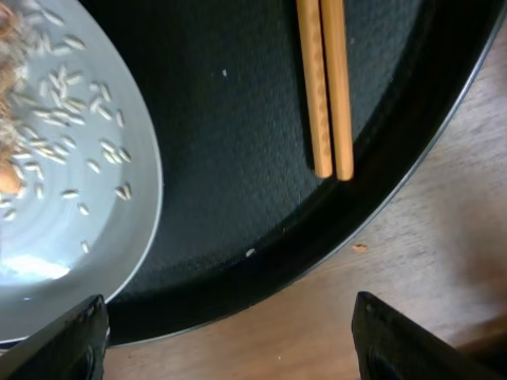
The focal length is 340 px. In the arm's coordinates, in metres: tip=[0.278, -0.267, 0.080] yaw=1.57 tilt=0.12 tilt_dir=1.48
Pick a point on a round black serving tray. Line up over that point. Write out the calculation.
Round black serving tray: at (243, 181)
Spot straight below the gripper: (212, 182)
Gap right in the image ≈ 0.016 m
Gap up in the image ≈ 0.000 m
Image right, in the arm's axes = (cos(yaw), sin(yaw)) = (cos(1.57), sin(1.57)) = (0.001, 1.000)
Image up, in the arm's axes = (-sin(yaw), cos(yaw)) = (-1.000, 0.001)
Move = gap right × image right + gap up × image up = 0.016 × (0.001, 1.000) + 0.000 × (-1.000, 0.001) = (0.000, 0.016) m
New position = tip + move = (0.278, -0.267) + (0.000, 0.016) = (0.278, -0.251) m
Distance to move = √(0.000² + 0.016²) = 0.016 m
Lined up already (within 0.02 m)? 0.016 < 0.02, so yes
